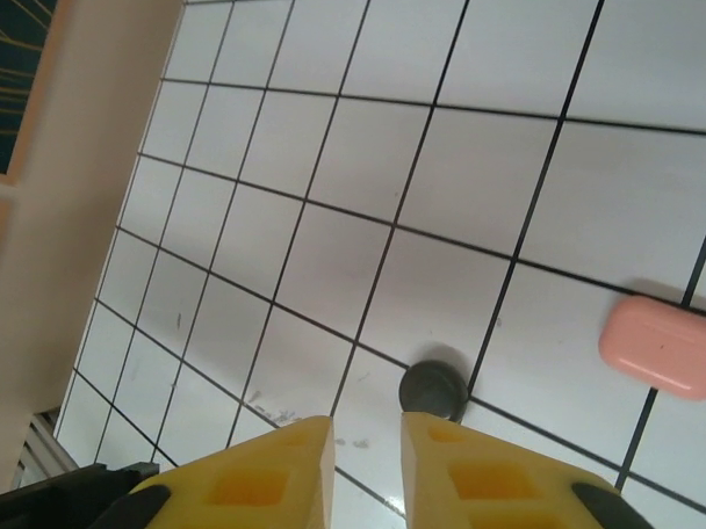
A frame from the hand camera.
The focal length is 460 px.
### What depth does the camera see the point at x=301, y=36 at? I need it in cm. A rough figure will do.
I'd estimate 46cm.

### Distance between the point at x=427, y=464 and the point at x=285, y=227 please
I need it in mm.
It comes to 380mm.

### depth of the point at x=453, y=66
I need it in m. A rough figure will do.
0.36m, roughly.

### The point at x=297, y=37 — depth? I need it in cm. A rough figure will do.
Around 46cm.

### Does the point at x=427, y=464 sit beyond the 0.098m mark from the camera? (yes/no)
no

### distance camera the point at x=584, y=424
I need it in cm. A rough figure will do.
Maybe 27cm.

